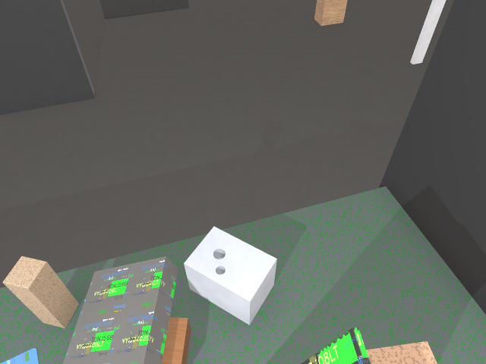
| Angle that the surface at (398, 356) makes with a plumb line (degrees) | 90 degrees |
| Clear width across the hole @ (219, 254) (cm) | 1.4 centimetres |
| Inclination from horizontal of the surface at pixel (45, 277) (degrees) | 90 degrees |
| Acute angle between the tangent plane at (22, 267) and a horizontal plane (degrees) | 0 degrees |
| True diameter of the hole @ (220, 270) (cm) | 1.1 centimetres |
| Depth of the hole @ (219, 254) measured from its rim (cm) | 2.1 centimetres |
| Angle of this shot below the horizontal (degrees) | 48 degrees |
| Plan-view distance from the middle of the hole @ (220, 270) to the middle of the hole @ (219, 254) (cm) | 2.1 centimetres |
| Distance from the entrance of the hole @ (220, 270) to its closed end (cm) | 1.8 centimetres |
